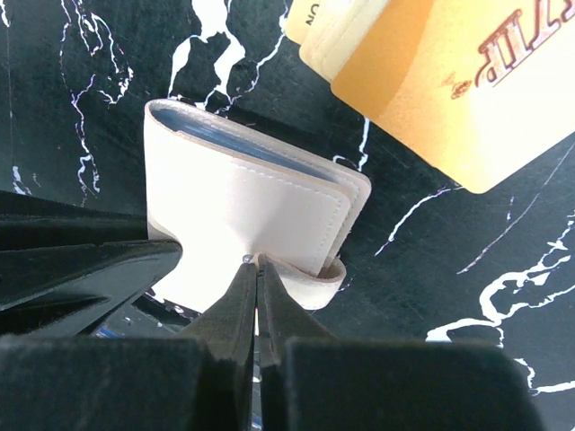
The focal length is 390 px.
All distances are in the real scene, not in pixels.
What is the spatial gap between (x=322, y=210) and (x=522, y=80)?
0.065 meters

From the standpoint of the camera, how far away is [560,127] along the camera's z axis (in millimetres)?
97

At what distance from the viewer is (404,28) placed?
93mm

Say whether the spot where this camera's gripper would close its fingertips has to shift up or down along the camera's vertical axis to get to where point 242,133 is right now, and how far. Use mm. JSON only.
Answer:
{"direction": "up", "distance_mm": 48}

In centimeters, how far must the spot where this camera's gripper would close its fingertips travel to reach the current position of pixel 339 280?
3.2

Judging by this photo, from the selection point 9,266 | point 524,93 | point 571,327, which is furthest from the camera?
point 571,327

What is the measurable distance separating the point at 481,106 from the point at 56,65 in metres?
0.142

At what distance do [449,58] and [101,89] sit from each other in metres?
0.116

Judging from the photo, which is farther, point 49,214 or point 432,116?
point 49,214

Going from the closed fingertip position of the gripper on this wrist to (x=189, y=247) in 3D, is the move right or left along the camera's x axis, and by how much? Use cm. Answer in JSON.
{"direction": "left", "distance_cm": 3.1}

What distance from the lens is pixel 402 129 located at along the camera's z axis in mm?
109

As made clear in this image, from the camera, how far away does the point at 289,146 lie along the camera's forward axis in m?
0.129

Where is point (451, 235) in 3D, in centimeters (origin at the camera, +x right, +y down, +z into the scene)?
(5.5, 0.7, 13.5)

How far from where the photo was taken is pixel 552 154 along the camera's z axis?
0.108 m

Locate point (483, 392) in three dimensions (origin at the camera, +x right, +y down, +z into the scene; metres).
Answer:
(0.015, 0.014, 0.031)

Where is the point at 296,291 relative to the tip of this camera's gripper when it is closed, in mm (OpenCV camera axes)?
(15, 10, 7)

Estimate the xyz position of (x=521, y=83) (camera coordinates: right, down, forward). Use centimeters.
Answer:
(5.4, -3.1, 9.4)

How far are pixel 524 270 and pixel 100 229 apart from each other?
16.0cm

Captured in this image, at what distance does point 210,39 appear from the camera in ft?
0.376

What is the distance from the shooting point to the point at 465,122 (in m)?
0.103

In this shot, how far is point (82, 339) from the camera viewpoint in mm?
33

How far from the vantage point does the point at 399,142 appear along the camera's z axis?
11.8cm

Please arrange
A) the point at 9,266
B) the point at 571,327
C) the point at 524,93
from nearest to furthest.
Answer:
the point at 524,93, the point at 9,266, the point at 571,327

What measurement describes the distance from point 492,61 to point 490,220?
53 millimetres

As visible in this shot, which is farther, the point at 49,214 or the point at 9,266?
the point at 49,214

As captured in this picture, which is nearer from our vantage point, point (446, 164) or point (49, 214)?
point (446, 164)

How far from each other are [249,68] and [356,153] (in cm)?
4.2
